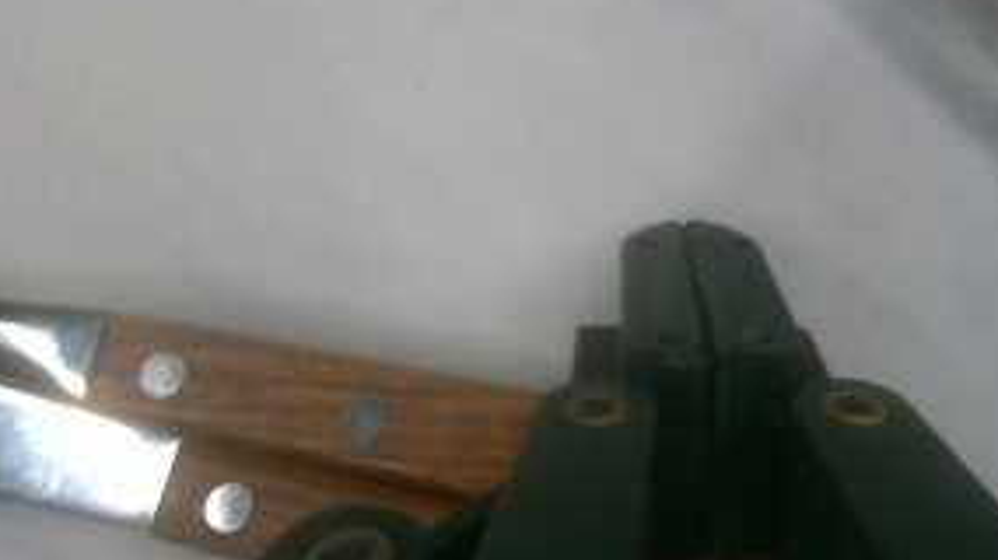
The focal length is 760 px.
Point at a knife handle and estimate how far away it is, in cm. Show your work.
Pixel: (421, 428)
Opposite edges: (299, 455), (318, 355)
Apparent span = √((318 - 299)² + (455 - 355)²) = 102 px
True span ≈ 1.3 cm
Depth = focal length × true span / apparent span = 760 × 1.3 / 102 = 9.7 cm
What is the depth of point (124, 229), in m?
0.117
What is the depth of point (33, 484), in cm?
10.3
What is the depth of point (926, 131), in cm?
11.9
